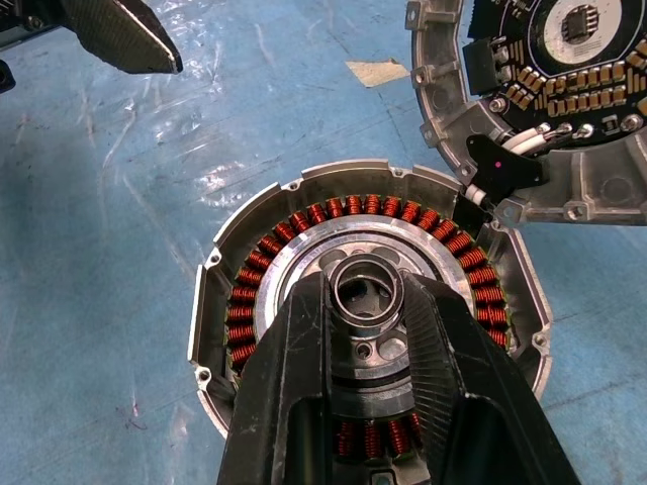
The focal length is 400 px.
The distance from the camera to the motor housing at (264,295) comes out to 11.3 centimeters.
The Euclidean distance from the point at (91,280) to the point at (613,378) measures 19.5 centimeters.
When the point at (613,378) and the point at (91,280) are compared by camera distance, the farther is the point at (91,280).
